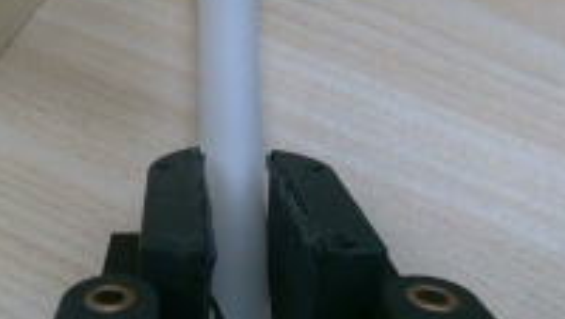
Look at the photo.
Which one's further back, the white rod near (227, 35) or the spot at (258, 151)? -> the white rod near (227, 35)
What's the z-distance of the spot at (86, 199) from the camera in centimetres? Roughly is fine. Write numbers in words. -> eleven centimetres
Which of these two is further from the camera: the spot at (555, 213), the spot at (295, 201)? -> the spot at (555, 213)
Find out if the spot at (495, 227) is farther than 18 centimetres from the camera -> no
depth from camera for the spot at (326, 295)
Answer in centimetres. Roughly is fine. Write numbers in words. -> seven centimetres
Range to the spot at (363, 125) in centimetres? Roughly is fine. Write numbers in words. -> thirteen centimetres
How far from the white rod near (227, 35) is the spot at (258, 151) in centimetres? Roughly is fine. Write numbers in words. -> three centimetres
